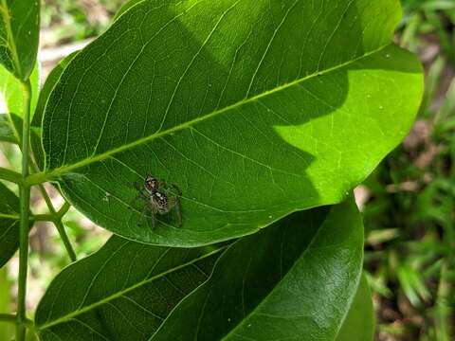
How wide must the gripper open to fit around the jumping spider? Give it in mm. Roughly is fine. Format: JSON
Answer:
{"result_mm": 7}
